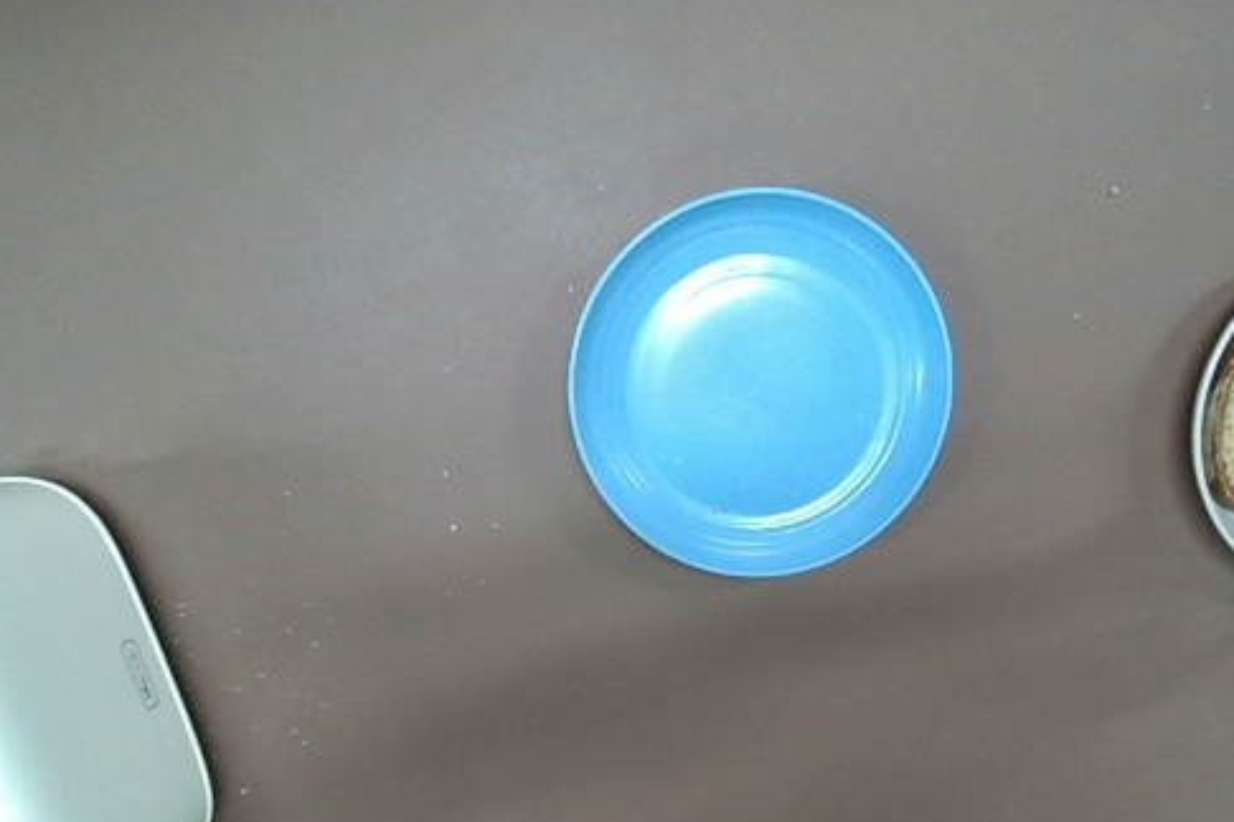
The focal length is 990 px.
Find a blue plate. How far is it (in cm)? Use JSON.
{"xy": [760, 358], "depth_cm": 51.6}
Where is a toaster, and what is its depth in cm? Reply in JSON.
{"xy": [13, 782], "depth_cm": 39.9}
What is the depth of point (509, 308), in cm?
51.5
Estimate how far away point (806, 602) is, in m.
0.55
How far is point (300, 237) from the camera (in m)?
0.51
